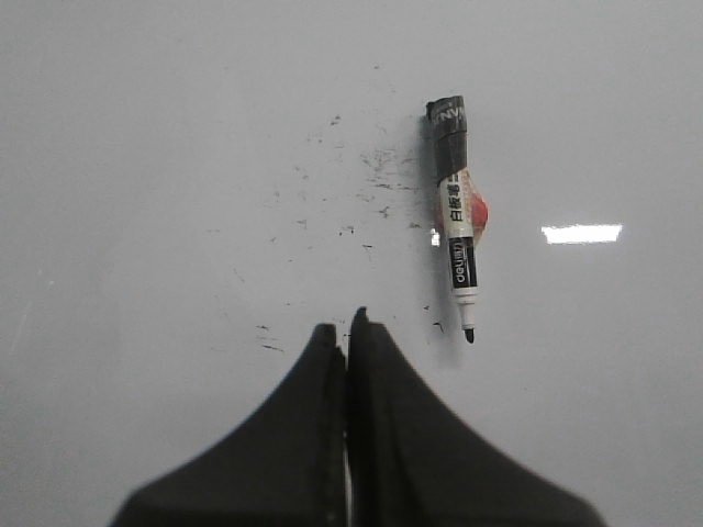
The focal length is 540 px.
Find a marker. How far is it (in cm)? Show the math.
Pixel: (445, 112)
Edges: (444, 98), (474, 321)
Size in pixels = √((474 - 444)² + (321 - 98)²) = 225 px
Real size ≈ 12.6 cm
Distance = focal length × real size / size in pixels = 540 × 12.6 / 225 = 30.2 cm
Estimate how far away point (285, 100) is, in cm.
33.7
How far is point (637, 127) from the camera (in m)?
0.320
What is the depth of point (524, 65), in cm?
32.8
